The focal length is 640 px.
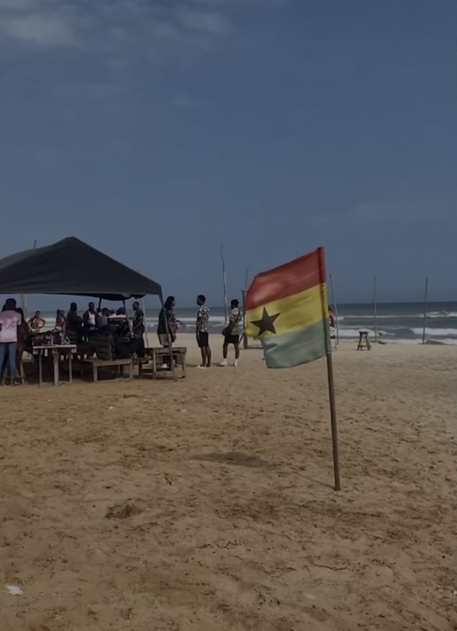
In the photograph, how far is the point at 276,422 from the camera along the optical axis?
23.7 feet

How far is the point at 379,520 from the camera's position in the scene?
14.3ft

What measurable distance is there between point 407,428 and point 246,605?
432 centimetres

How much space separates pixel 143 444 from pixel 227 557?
2576 millimetres

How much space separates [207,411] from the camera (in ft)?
25.3

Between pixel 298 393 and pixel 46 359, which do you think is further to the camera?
pixel 46 359

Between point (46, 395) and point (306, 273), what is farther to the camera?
point (46, 395)

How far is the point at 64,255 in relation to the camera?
9.98 meters

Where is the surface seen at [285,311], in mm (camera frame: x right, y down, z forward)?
(451, -34, 5094)

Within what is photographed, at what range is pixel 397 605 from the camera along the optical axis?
327 cm

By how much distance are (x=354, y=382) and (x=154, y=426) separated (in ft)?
15.9

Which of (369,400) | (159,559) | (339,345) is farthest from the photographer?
(339,345)

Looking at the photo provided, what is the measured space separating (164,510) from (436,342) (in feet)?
72.6

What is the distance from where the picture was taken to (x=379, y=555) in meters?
3.82

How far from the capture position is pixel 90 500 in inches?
181

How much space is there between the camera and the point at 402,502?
4.73 m

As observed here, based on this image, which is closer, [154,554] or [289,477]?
[154,554]

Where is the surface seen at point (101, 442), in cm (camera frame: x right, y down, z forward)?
(-123, 122, 621)

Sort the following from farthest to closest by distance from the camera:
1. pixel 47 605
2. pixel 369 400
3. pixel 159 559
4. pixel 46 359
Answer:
1. pixel 46 359
2. pixel 369 400
3. pixel 159 559
4. pixel 47 605

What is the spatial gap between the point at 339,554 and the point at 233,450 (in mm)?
2311

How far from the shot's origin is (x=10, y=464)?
5434 millimetres

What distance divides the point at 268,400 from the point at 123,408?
78.5 inches

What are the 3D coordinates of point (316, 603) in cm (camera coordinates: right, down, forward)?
(45, 145, 324)
